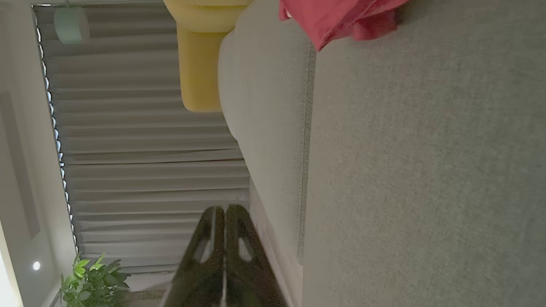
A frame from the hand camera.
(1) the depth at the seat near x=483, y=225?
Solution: It's roughly 0.16 meters from the lens.
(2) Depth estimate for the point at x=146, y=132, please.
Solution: About 3.60 meters from the camera.
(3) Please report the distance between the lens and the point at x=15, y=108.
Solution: Looks like 3.15 meters.
